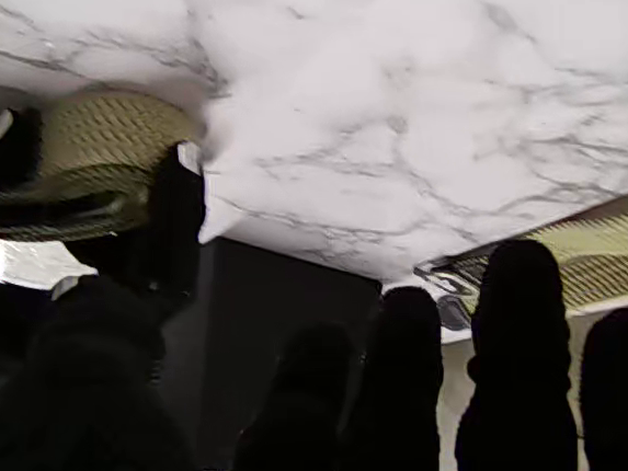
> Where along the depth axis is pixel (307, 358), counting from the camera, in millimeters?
127 mm
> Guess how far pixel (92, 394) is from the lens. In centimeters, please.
6.9 cm
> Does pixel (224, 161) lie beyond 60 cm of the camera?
nope
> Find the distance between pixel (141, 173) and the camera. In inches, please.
9.9 in
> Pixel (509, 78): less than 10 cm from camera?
nope
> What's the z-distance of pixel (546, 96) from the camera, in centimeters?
23.2 cm
